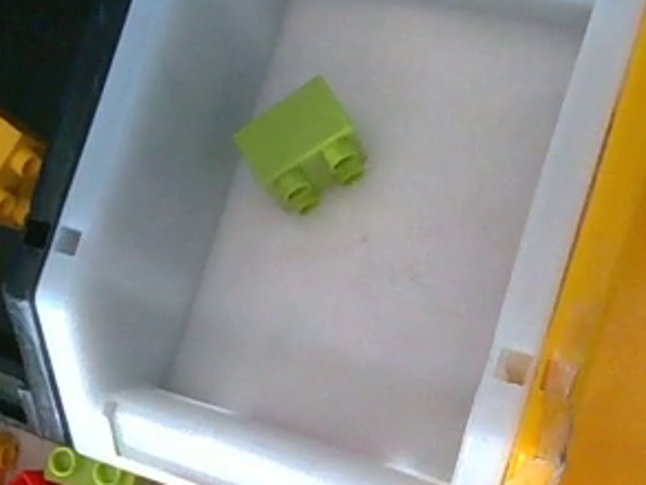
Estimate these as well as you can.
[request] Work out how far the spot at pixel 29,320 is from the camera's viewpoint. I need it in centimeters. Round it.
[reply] Roughly 22 centimeters.
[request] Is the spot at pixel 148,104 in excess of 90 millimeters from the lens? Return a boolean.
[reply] true
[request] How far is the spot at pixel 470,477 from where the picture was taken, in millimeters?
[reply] Close to 193 millimeters.
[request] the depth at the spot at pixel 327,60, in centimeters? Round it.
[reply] Estimated at 30 centimeters.
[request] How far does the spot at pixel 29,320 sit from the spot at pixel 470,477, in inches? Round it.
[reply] About 5 inches apart.
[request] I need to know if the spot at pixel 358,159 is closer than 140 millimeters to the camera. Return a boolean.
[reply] false
